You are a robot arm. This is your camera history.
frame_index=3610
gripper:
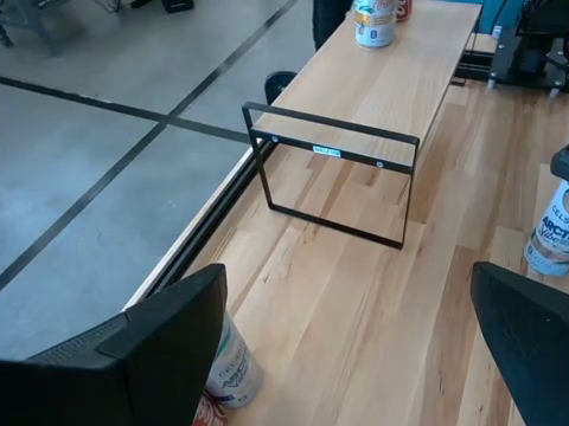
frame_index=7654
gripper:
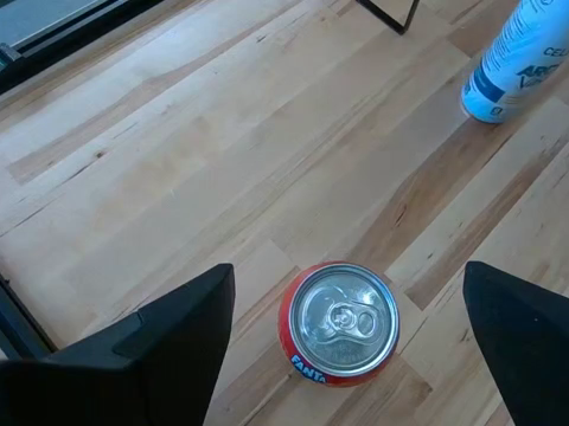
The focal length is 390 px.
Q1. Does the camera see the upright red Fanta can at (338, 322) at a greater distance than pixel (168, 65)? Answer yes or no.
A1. No.

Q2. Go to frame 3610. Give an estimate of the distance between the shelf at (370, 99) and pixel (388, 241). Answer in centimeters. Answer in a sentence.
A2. The segment joining the shelf at (370, 99) and pixel (388, 241) has a length of 18.4 cm.

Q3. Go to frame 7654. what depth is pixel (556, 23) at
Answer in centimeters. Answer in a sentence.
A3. The camera is separated from pixel (556, 23) by 25.7 cm.

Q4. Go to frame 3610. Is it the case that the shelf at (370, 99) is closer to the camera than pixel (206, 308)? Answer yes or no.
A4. No.

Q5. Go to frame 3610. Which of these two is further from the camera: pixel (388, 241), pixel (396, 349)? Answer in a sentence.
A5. Between pixel (396, 349) and pixel (388, 241), the one that lies farther from the camera is pixel (388, 241).

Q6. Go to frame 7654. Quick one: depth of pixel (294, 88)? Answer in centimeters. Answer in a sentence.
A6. The camera is separated from pixel (294, 88) by 38.2 cm.

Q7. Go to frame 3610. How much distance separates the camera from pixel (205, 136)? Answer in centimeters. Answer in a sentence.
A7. Pixel (205, 136) sits 216.0 cm from the camera.

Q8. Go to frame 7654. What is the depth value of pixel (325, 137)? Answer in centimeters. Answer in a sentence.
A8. The depth of pixel (325, 137) is 36.2 cm.

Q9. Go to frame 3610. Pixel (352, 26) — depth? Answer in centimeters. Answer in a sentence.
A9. Looking through the camera, pixel (352, 26) is about 59.4 cm away.

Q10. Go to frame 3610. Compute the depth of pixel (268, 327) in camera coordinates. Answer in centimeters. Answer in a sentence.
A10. The camera is separated from pixel (268, 327) by 45.2 cm.

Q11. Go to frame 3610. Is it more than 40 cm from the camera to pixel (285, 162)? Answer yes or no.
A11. Yes.

